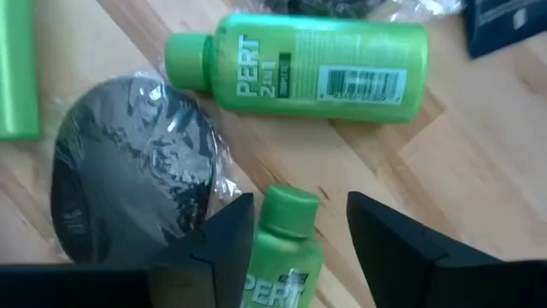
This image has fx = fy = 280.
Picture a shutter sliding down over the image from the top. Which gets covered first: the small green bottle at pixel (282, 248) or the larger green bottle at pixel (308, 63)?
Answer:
The larger green bottle
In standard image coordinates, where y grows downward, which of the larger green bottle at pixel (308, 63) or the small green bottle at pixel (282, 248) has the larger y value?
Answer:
The small green bottle
